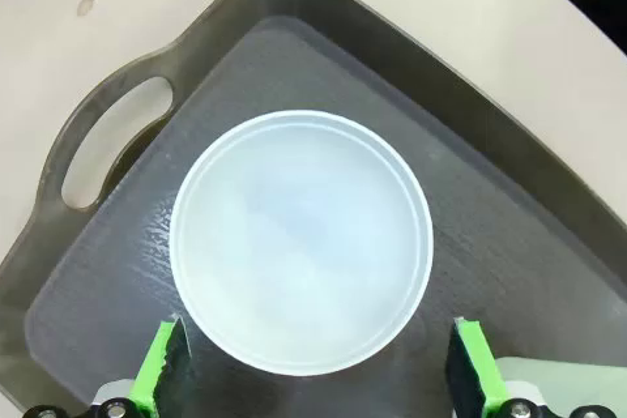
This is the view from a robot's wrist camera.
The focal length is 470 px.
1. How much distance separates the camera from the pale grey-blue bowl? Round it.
24 cm
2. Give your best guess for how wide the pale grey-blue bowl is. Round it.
11 cm
